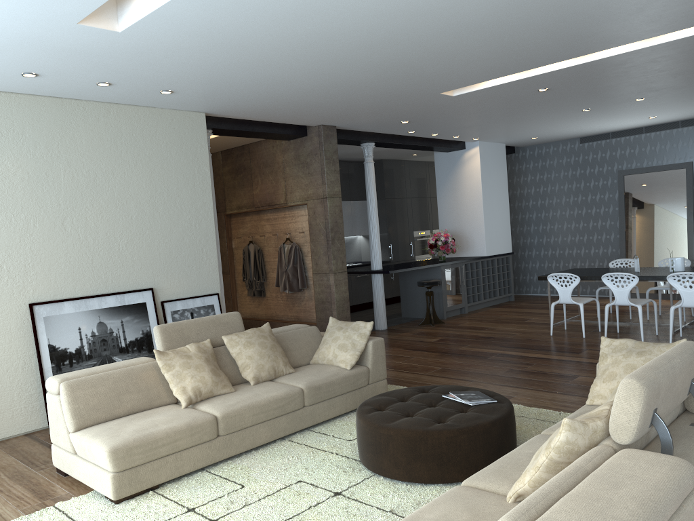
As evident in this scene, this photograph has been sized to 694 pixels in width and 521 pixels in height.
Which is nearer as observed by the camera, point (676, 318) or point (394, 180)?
point (676, 318)

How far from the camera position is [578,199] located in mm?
11396

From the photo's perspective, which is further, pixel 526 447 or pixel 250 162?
pixel 250 162

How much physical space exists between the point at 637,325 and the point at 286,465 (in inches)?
236

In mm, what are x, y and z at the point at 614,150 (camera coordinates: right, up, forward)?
(4832, 1991, 10863)

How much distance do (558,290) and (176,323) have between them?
508 cm

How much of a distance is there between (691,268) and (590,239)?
3.34m

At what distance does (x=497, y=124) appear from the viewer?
9032 millimetres

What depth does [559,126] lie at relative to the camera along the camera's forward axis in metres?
9.71

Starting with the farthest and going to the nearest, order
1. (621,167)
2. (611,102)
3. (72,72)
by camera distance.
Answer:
(621,167)
(611,102)
(72,72)

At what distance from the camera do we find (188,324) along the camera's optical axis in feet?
15.8

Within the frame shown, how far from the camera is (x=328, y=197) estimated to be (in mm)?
8008

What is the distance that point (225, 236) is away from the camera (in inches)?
382

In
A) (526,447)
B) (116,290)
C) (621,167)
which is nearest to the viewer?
(526,447)

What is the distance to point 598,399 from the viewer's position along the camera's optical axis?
12.0 feet

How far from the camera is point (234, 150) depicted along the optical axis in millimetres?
9320

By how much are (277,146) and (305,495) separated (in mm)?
5925

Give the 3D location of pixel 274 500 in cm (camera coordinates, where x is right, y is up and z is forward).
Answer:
(-42, -140, 351)

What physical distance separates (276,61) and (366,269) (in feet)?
16.7

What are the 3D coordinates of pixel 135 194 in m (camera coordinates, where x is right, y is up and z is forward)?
(-2.14, 0.67, 6.06)

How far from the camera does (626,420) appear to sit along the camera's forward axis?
221 centimetres

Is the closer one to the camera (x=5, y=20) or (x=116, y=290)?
(x=5, y=20)

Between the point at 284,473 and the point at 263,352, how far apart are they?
1.24 m
